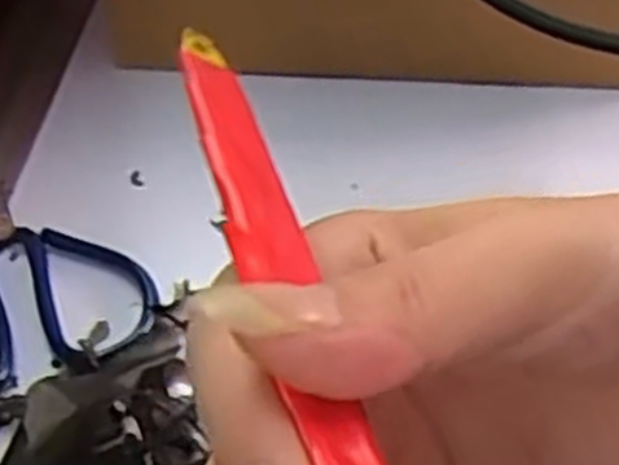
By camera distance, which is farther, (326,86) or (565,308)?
(326,86)

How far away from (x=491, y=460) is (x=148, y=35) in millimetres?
337

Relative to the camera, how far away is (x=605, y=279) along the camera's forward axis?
0.532ft

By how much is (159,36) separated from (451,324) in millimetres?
362

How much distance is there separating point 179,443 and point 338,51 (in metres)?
0.235

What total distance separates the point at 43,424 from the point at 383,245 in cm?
15.3

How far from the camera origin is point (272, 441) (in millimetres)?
134

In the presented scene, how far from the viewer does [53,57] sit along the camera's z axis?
48.6 cm

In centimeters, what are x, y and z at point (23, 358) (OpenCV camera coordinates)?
(-9.4, 4.2, 36.0)

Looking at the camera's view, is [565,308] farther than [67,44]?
No

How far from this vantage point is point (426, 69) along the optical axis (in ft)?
1.628

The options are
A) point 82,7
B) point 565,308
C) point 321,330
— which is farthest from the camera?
point 82,7

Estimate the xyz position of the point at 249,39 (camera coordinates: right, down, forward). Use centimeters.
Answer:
(-2.7, -8.9, 48.2)

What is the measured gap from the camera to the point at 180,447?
12.17 inches

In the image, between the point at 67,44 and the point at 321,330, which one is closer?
the point at 321,330

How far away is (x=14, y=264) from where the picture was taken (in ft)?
1.293

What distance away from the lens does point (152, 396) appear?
0.315 meters

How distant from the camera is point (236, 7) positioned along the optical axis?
47.3 centimetres

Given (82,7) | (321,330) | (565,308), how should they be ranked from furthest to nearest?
(82,7) > (565,308) > (321,330)

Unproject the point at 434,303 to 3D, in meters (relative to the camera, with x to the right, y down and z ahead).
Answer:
(0.018, 0.010, 0.147)

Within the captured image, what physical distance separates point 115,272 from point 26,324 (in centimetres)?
3.6

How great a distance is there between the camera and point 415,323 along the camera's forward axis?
14.4cm

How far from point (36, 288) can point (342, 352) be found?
0.880 feet
